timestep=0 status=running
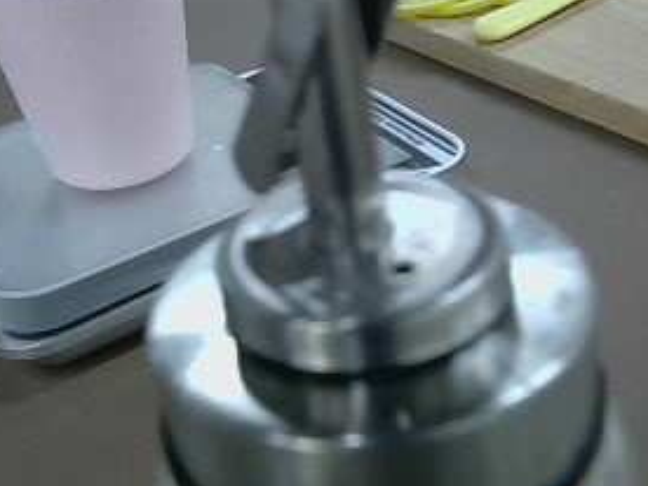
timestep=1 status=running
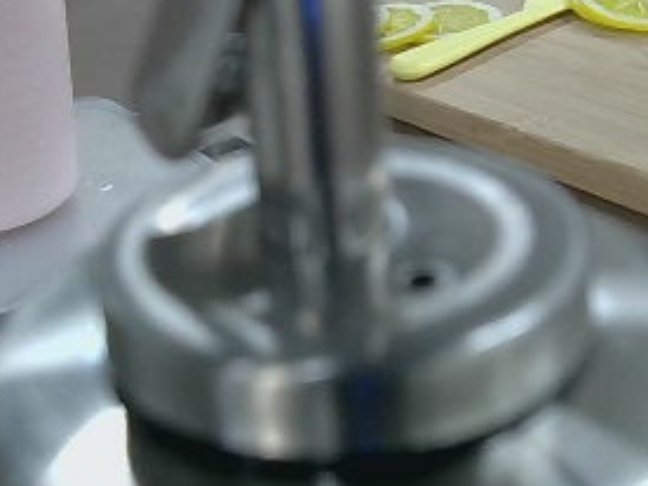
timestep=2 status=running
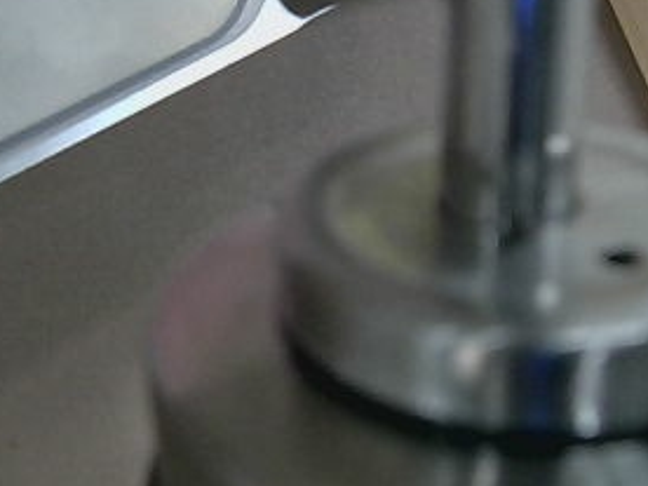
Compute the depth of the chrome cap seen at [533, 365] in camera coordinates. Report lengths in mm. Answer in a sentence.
The distance from the camera to the chrome cap seen at [533, 365] is 133 millimeters.
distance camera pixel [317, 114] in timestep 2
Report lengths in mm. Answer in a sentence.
The camera sees pixel [317, 114] in timestep 2 at a depth of 288 millimeters.
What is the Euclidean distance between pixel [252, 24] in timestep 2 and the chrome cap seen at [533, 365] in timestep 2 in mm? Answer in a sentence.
Measured point to point, pixel [252, 24] in timestep 2 and the chrome cap seen at [533, 365] in timestep 2 are 129 millimeters apart.
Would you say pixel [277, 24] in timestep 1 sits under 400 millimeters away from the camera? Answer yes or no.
Yes
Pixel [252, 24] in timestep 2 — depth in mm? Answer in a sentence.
The distance from the camera to pixel [252, 24] in timestep 2 comes out to 237 millimeters.
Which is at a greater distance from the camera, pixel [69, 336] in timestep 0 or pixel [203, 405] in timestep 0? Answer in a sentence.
Between pixel [69, 336] in timestep 0 and pixel [203, 405] in timestep 0, the greater distance from the camera belongs to pixel [69, 336] in timestep 0.
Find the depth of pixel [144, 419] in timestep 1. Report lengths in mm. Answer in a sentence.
From the look of it, pixel [144, 419] in timestep 1 is 186 millimeters from the camera.
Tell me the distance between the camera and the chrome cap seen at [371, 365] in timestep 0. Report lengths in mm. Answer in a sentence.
In camera coordinates, the chrome cap seen at [371, 365] in timestep 0 has a depth of 122 millimeters.
